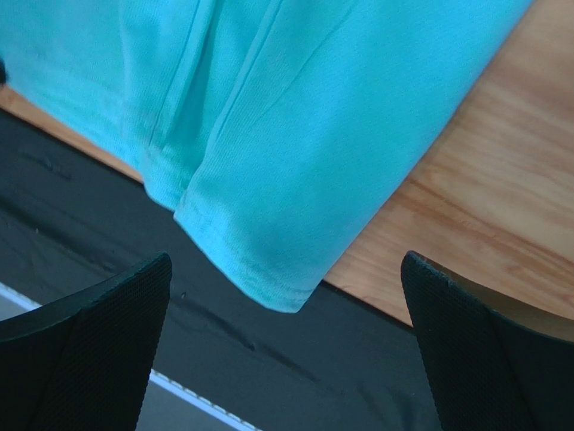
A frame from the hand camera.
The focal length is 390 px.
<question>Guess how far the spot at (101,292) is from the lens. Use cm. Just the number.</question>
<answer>10.2</answer>
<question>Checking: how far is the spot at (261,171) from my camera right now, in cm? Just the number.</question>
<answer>17.9</answer>
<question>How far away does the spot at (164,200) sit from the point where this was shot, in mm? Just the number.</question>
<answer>204</answer>
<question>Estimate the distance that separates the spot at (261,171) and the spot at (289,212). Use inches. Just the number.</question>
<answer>0.9</answer>
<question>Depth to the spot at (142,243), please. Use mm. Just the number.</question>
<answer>226</answer>
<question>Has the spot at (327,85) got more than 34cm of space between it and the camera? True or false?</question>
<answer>False.</answer>
